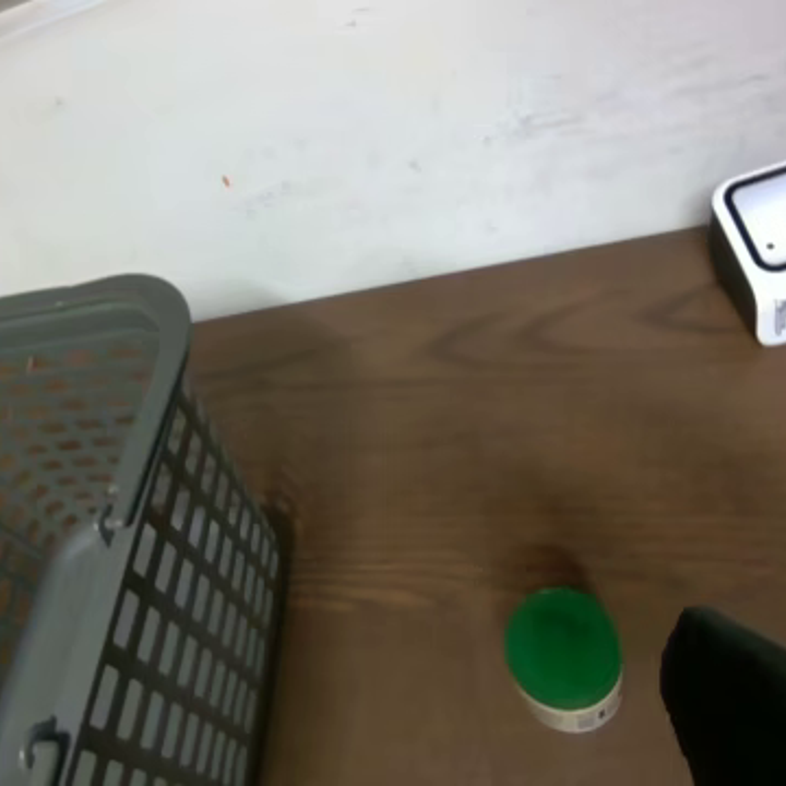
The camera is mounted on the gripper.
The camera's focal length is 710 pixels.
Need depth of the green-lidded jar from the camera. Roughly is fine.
0.42 metres
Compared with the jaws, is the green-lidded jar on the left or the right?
Right
